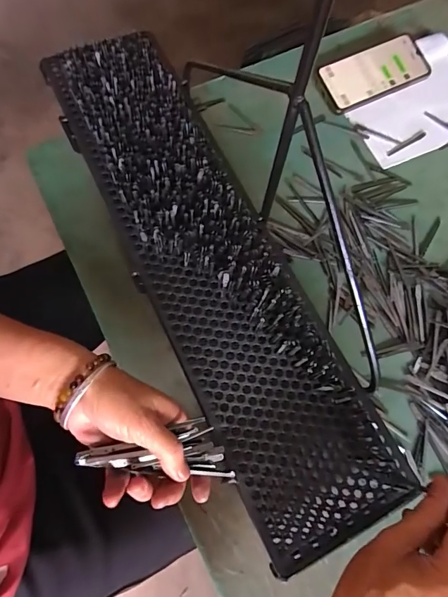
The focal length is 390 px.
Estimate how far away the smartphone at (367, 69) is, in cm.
56.0
